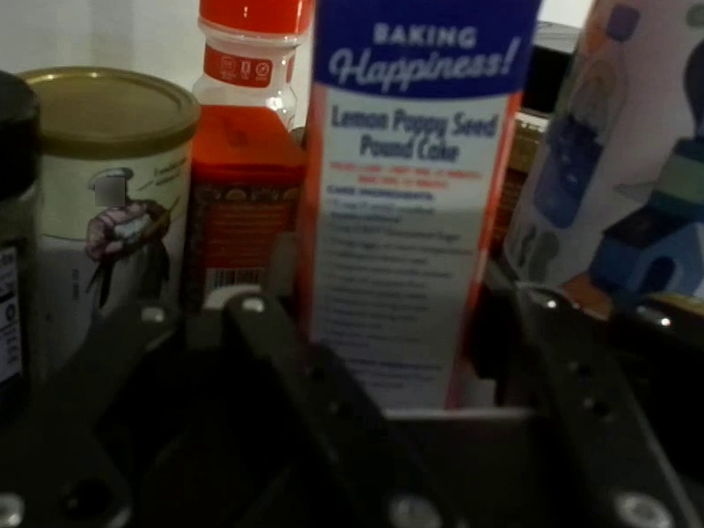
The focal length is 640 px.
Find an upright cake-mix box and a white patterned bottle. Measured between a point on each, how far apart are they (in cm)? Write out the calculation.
Upright cake-mix box: at (417, 169), depth: about 11.7 cm
White patterned bottle: at (685, 124), depth: about 13.7 cm
Gap across the image: about 6.3 cm
Depth gap = 13.7 - 11.7 = 2.0 cm
Straight-line distance = sqrt(gap across the image^2 + depth gap^2) = sqrt(6.3^2 + 2.0^2) = 6.6 cm
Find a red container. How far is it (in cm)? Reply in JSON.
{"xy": [245, 220], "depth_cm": 25.1}
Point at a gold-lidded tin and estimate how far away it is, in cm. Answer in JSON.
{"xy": [113, 186], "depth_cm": 19.9}
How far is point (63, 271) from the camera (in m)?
0.21
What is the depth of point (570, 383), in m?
0.10
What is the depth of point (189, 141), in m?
0.21
